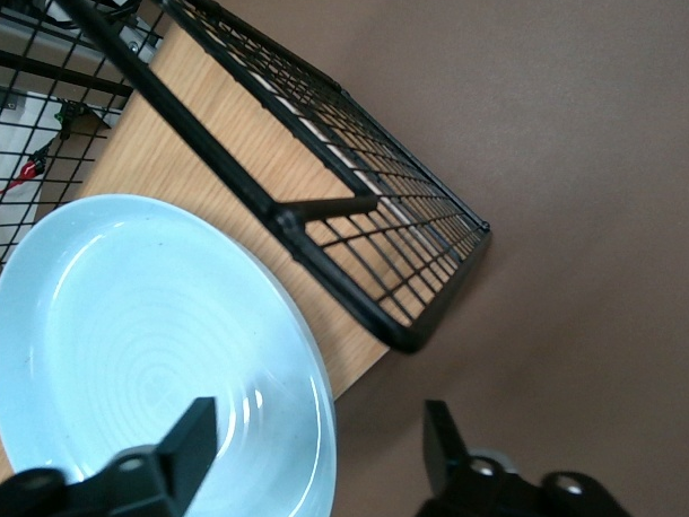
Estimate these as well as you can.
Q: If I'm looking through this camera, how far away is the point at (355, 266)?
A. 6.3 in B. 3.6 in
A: A.
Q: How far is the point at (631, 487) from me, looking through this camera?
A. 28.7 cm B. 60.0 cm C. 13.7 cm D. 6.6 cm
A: A.
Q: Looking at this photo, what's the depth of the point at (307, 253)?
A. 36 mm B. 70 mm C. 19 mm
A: B.
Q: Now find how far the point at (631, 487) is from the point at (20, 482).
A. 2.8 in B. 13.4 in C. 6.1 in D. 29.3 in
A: B.
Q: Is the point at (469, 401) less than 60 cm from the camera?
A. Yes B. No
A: A.
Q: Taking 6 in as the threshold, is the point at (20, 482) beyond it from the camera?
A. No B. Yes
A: A.
